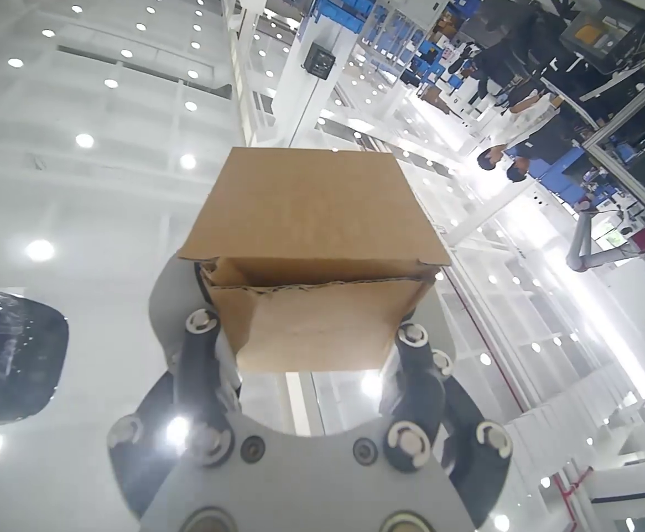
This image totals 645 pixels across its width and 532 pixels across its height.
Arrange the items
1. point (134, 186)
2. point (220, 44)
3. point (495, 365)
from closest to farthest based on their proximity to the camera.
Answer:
point (134, 186), point (495, 365), point (220, 44)

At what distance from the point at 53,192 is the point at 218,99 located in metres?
7.10

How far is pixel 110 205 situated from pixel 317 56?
701.2 cm

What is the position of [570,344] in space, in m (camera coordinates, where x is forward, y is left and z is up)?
(9.501, -9.055, -2.879)

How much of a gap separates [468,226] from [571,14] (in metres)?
8.20

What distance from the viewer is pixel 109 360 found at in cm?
577.7

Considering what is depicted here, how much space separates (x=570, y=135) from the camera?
2.32m

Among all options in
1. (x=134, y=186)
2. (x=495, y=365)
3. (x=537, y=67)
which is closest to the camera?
(x=537, y=67)

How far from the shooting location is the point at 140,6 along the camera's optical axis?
10757 mm

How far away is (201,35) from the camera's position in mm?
11554

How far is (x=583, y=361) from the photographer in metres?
9.13

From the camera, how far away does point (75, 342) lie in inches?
220.42

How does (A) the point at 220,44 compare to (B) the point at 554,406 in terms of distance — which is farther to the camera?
(A) the point at 220,44

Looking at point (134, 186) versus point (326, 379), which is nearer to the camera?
point (326, 379)

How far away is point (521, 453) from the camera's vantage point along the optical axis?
6846 mm

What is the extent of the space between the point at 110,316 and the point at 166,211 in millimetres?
3417

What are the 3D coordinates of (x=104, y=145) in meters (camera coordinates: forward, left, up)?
(7.638, 6.865, 3.805)

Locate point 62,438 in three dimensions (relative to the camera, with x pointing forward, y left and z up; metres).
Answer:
(4.781, 5.395, -3.609)

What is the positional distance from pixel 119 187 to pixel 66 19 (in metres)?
8.90

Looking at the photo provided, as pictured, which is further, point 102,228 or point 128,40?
point 128,40

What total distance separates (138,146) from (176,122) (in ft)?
6.15

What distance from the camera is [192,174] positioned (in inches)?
342.99

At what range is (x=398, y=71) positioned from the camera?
5.92 metres
